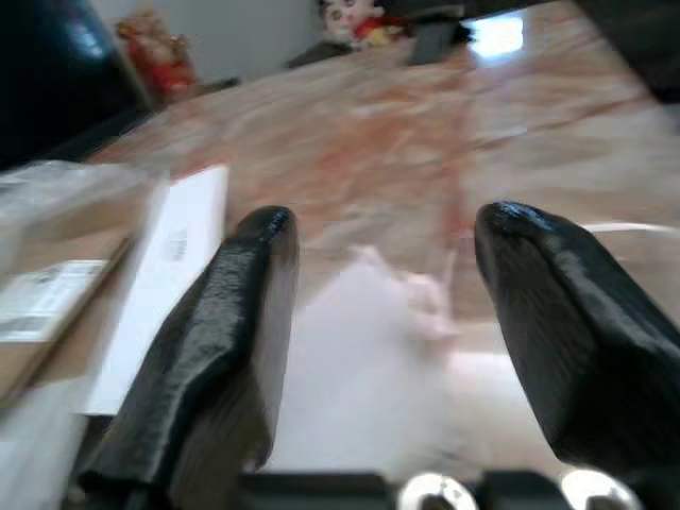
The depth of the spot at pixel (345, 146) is 46.4 cm.
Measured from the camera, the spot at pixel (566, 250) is 6.7 cm away.
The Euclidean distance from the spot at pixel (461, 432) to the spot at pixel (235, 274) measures 13.7 cm.
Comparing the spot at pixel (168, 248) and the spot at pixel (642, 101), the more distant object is the spot at pixel (642, 101).
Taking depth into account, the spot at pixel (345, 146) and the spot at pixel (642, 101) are 26.5 cm apart.
